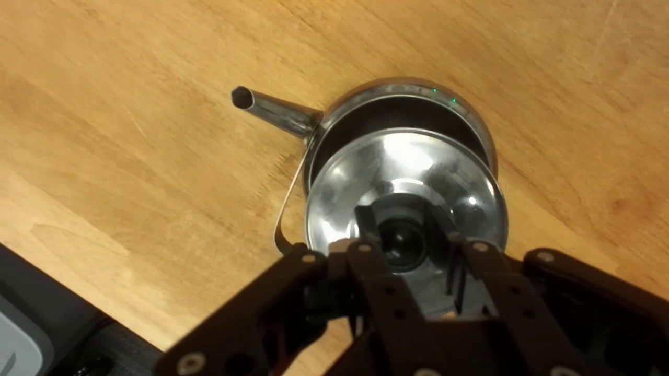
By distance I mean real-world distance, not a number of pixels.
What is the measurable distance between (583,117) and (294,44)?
0.199 m

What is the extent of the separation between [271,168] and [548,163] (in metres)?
0.197

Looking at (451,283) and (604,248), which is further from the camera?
(604,248)

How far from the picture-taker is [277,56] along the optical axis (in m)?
0.269

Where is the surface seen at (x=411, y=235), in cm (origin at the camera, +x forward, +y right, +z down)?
(16.5, 3.3, 2.0)

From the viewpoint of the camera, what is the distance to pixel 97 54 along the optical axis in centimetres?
28.5

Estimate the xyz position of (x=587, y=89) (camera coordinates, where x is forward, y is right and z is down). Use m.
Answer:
(0.248, 0.163, -0.065)

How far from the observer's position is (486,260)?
0.121 m

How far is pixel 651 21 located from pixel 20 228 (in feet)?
1.644

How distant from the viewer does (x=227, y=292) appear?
328 mm

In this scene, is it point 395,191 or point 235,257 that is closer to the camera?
point 395,191

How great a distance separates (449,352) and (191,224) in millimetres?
272

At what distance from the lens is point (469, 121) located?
0.646 ft

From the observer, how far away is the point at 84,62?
0.947ft

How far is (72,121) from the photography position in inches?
11.92

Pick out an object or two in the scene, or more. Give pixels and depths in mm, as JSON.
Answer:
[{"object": "silver lid", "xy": [413, 157], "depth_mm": 175}]

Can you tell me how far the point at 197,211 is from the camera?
0.310 metres

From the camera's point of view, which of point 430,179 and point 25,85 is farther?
point 25,85
